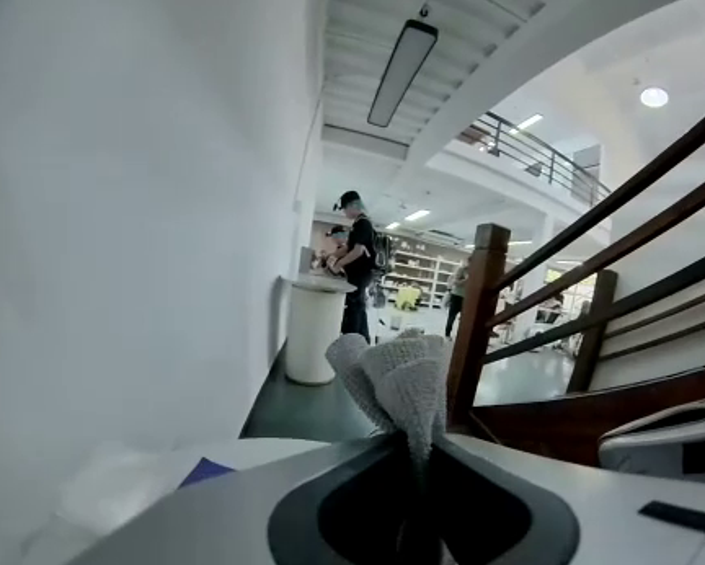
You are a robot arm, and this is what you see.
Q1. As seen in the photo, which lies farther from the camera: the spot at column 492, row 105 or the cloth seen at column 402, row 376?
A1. The spot at column 492, row 105

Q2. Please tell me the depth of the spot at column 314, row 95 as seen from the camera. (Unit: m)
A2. Approximately 1.888 m

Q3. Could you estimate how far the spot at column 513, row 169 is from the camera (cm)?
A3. Approximately 308.5 cm

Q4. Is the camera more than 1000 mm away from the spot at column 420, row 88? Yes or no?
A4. Yes

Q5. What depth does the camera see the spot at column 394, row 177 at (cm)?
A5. Approximately 410.8 cm

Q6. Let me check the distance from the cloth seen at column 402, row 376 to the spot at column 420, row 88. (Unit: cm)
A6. Approximately 264.1 cm

